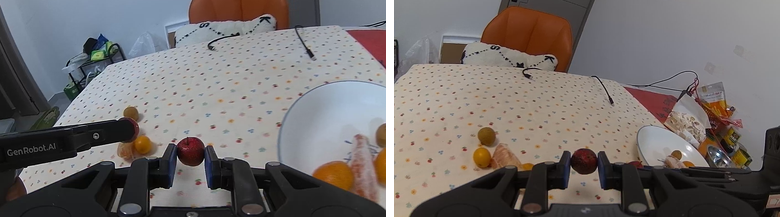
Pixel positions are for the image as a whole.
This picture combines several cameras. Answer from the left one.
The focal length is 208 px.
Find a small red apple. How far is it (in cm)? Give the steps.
Position in the image: (190, 151)
Edges: (190, 136), (190, 166)
Size in the image = 166 − 136 = 30 px
Real size ≈ 2.0 cm
Distance from the camera = focal length × real size ÷ size in the image = 208 × 2.0 ÷ 30 = 13.9 cm
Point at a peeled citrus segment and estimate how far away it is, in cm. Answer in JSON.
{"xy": [364, 171], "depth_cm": 12.0}
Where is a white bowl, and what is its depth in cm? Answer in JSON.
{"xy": [325, 93], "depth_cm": 22.1}
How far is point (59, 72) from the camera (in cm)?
223.9
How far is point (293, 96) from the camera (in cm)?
28.4
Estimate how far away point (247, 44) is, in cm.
47.7
